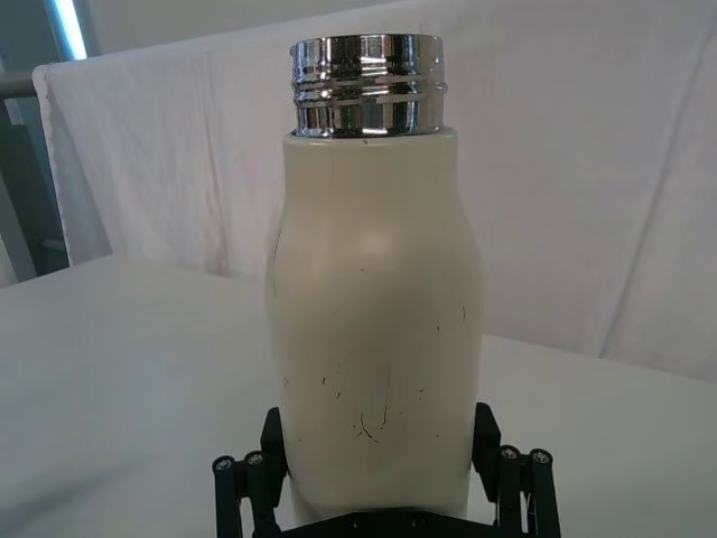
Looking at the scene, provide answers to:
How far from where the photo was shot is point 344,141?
106 millimetres

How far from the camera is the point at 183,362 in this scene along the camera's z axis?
0.41 meters

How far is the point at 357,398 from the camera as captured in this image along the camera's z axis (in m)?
0.12

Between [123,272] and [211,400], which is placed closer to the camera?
[211,400]

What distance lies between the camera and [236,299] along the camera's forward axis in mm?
533

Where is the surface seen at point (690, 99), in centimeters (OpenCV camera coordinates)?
(24.6, -13.3, 32.8)

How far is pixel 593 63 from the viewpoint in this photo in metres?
0.35

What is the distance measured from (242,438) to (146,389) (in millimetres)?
117

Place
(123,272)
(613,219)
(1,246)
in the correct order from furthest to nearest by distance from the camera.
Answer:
(1,246), (123,272), (613,219)

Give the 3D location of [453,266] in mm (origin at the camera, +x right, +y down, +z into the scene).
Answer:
(24, -3, 118)

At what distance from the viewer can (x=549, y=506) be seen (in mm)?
135

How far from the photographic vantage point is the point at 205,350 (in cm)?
42.5

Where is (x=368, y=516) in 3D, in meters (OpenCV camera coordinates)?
(0.002, 0.073, 0.133)

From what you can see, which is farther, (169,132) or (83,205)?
(83,205)

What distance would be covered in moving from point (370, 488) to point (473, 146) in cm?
35.9

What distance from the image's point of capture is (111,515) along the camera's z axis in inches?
9.87

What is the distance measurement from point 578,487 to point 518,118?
0.30 metres

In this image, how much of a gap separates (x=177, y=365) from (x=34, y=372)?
13.3 centimetres

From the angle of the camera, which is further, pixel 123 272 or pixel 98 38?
pixel 98 38

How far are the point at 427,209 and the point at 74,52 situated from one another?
54.03 inches

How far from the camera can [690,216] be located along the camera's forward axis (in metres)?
0.35

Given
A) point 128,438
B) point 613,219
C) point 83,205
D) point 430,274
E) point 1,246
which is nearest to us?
point 430,274

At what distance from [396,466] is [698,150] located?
35.4cm
